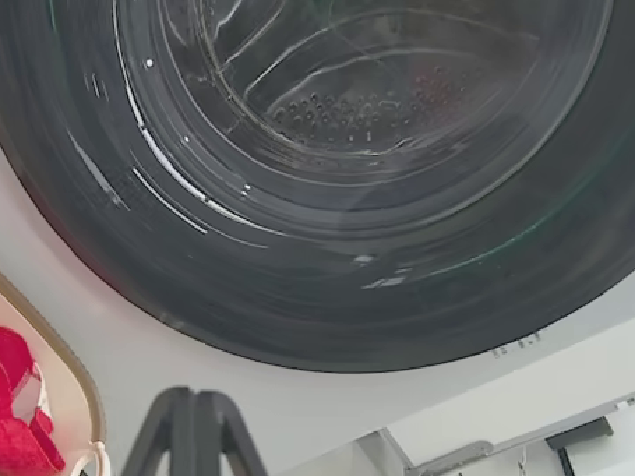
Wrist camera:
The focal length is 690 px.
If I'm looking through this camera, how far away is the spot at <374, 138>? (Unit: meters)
0.431m.
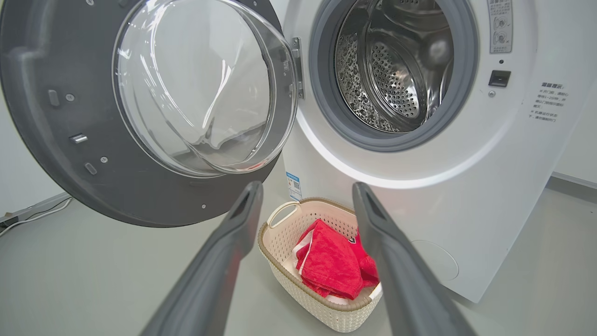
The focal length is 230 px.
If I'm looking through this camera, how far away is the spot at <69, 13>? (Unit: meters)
0.195m.
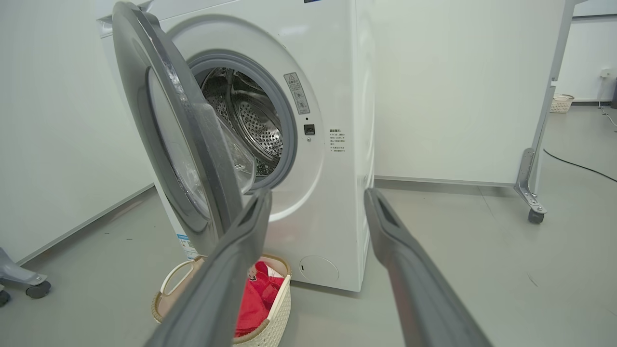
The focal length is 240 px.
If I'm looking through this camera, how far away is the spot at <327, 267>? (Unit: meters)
0.583m.
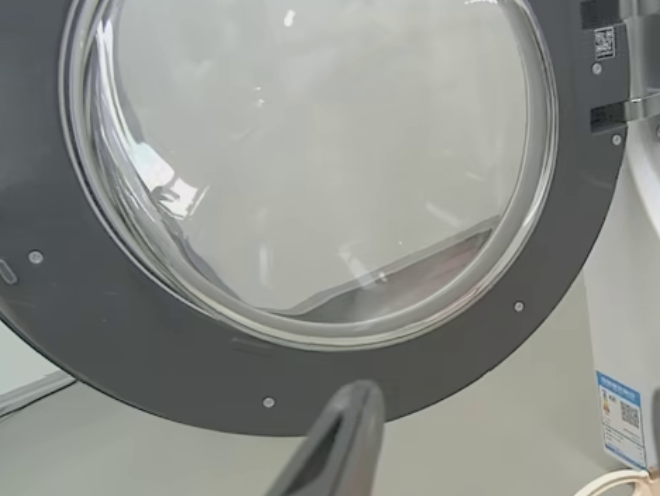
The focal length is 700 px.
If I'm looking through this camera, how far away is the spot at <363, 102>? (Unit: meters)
0.407m.
